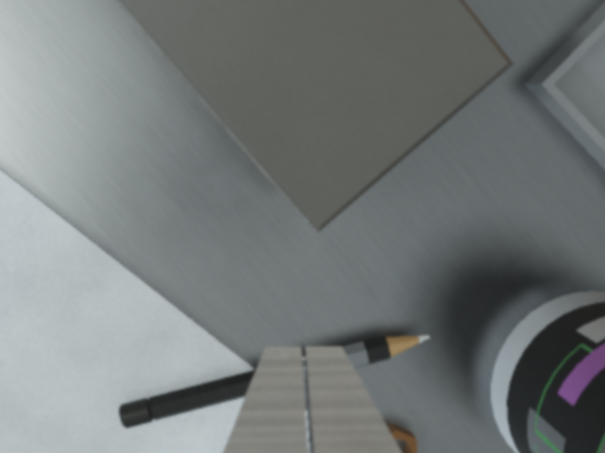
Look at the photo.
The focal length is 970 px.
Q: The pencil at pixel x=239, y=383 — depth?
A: 29.6 cm.
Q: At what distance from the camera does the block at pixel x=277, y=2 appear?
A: 21.0 cm.
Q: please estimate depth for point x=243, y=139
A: 21.3 cm.
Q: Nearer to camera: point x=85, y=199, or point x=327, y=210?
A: Point x=327, y=210.
